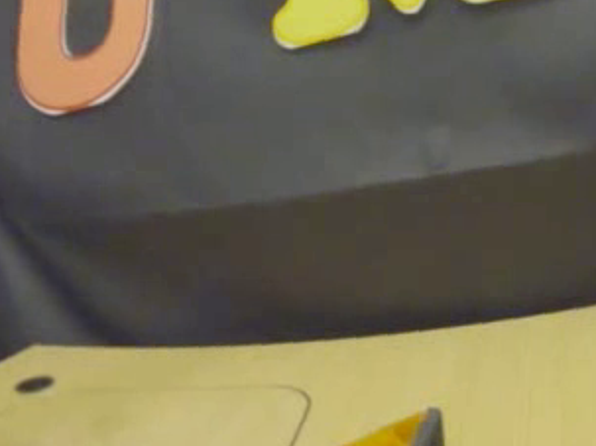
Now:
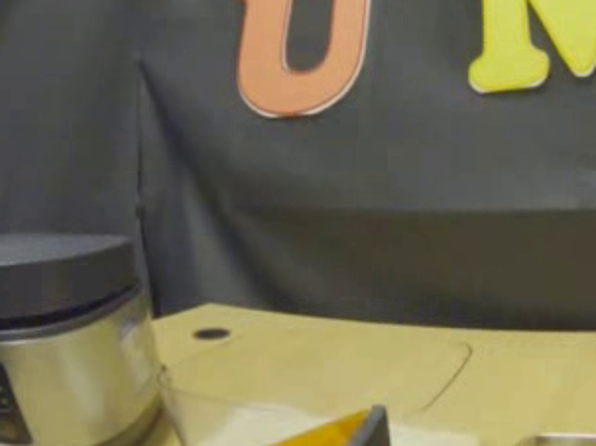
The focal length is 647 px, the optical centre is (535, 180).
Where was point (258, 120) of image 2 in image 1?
[43, 120]
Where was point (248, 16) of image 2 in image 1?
[25, 0]
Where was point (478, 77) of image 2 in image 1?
[285, 30]
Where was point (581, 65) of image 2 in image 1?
[407, 0]
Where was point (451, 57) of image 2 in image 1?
[251, 12]
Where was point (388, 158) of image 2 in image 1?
[189, 142]
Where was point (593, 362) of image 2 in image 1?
[479, 363]
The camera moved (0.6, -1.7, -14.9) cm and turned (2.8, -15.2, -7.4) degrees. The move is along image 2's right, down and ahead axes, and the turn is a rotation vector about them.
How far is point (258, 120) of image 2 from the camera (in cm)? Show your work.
Match in image 1: (43, 120)
Lens distortion: too large to triangulate
Depth by eye ≈ 98.6 cm
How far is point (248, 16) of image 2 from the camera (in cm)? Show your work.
Match in image 1: (25, 0)
Lens distortion: too large to triangulate
Depth by eye ≈ 102.2 cm
